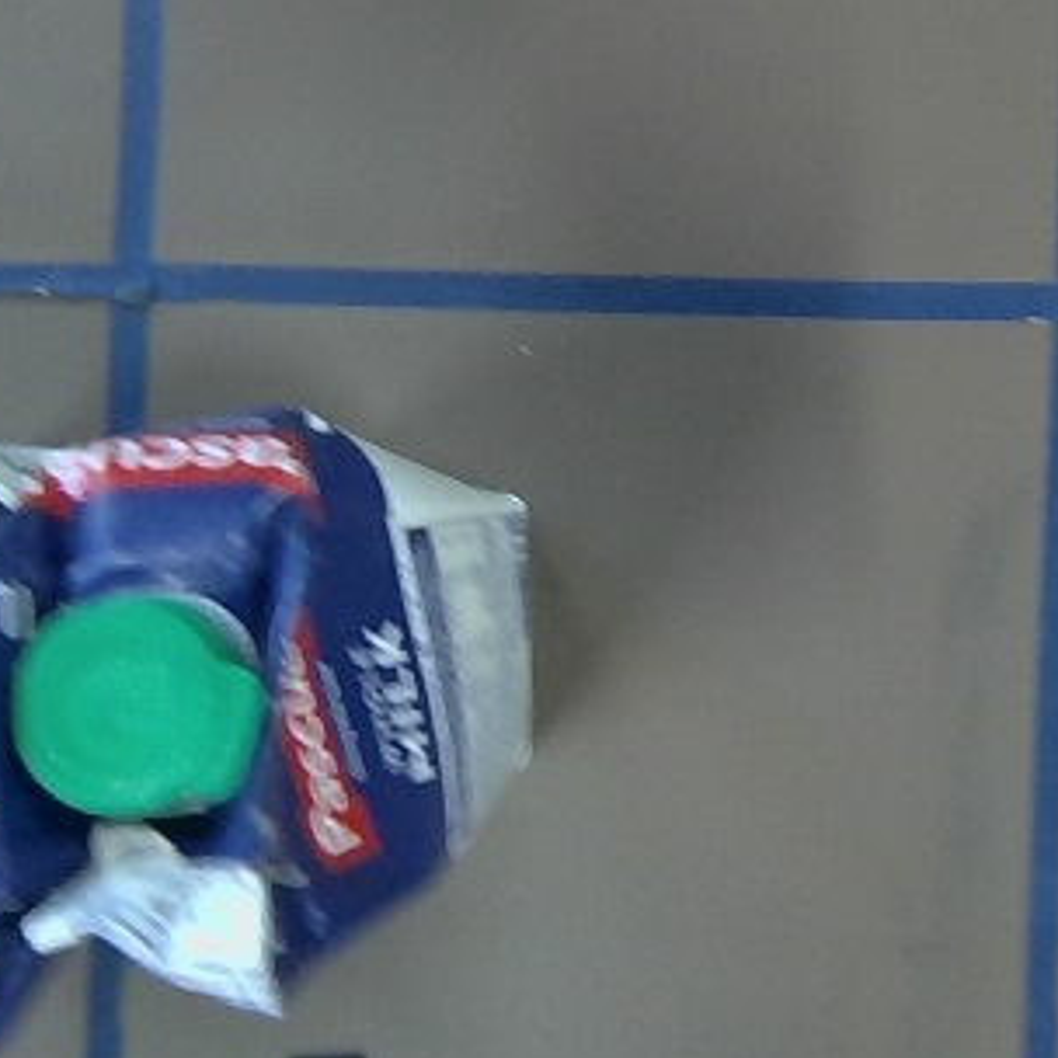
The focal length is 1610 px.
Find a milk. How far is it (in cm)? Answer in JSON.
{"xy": [241, 722], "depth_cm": 22.3}
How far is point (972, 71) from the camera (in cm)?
41.8
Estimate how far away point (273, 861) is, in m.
0.23
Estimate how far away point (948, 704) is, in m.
0.42
